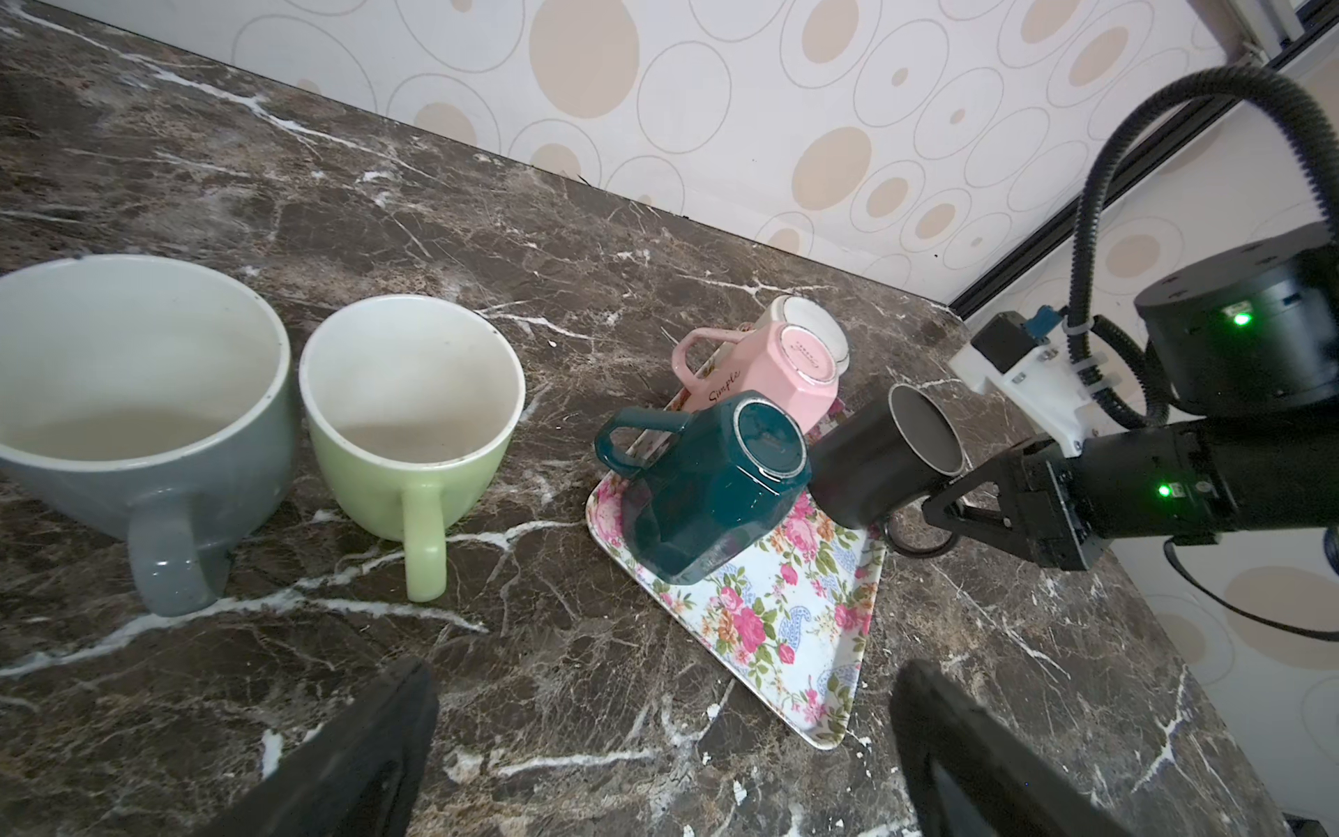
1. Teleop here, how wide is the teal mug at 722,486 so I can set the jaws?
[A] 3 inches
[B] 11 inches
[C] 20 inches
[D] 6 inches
A
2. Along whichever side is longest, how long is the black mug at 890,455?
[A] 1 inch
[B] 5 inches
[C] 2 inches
B
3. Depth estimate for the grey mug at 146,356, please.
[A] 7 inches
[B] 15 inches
A
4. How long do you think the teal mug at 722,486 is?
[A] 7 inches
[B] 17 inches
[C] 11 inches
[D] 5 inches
D
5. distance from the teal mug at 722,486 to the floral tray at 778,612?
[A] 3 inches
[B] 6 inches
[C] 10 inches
B
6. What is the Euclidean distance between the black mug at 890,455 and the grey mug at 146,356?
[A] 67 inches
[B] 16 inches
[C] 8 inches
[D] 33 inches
B
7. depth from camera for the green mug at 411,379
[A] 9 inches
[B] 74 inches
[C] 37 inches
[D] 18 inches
A
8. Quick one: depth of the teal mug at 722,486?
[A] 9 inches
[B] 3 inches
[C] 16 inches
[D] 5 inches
A
